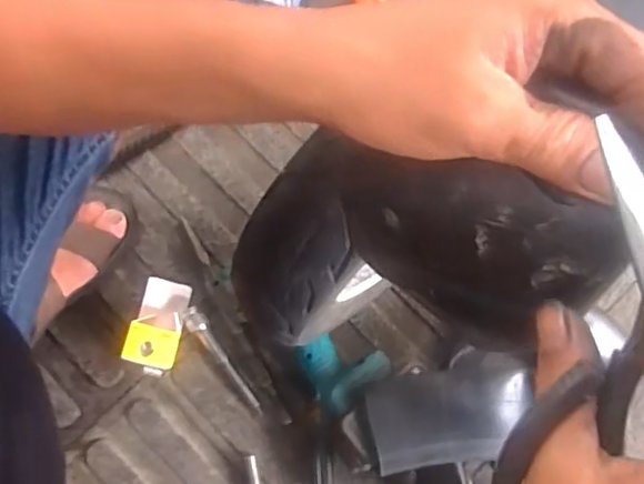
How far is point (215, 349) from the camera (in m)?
0.734
